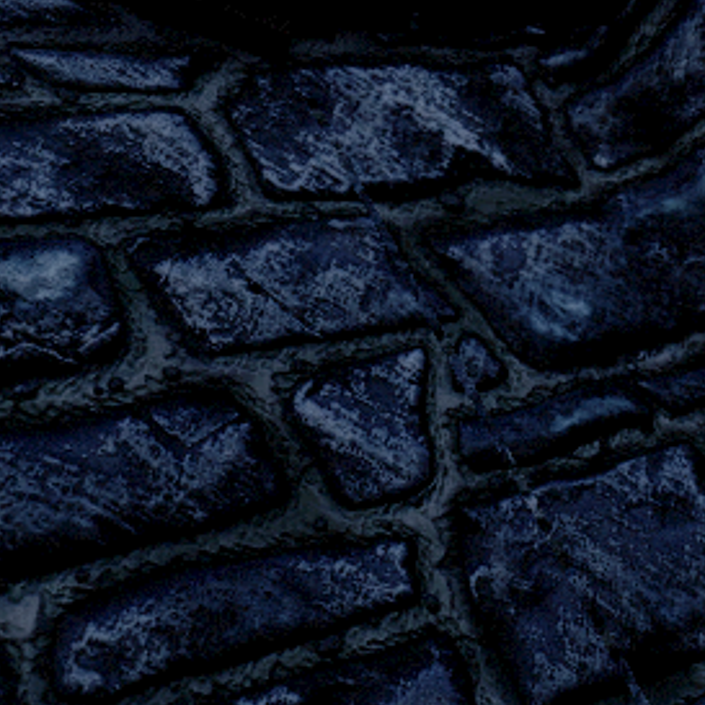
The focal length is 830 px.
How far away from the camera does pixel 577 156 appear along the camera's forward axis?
283 cm

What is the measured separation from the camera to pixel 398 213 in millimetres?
2424

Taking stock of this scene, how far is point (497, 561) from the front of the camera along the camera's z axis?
5.90 feet

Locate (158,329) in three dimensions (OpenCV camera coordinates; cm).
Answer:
(-41, -3, 196)

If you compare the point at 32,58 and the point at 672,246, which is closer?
the point at 32,58

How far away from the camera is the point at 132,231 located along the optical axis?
6.96 feet

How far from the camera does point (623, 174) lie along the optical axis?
9.13 feet

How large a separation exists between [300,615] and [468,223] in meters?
1.32

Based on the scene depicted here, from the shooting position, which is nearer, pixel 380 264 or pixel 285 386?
pixel 285 386

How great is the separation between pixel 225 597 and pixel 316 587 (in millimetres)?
178

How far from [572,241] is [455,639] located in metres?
1.39

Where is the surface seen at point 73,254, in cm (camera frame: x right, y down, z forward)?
(-60, -19, 203)

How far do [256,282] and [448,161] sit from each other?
0.83 metres

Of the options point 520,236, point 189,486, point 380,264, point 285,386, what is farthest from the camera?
point 520,236

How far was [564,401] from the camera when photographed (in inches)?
84.9

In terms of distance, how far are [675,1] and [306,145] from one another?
1380 mm

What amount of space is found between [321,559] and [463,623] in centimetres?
33

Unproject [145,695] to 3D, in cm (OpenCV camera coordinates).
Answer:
(-36, 61, 146)

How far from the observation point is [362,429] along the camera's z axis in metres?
1.93

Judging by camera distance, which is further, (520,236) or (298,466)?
(520,236)

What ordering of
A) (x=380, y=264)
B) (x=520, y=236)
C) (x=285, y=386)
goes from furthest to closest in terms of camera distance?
(x=520, y=236) > (x=380, y=264) > (x=285, y=386)

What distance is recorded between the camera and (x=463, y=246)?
2.42 m

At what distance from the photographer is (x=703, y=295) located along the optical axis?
2523 mm
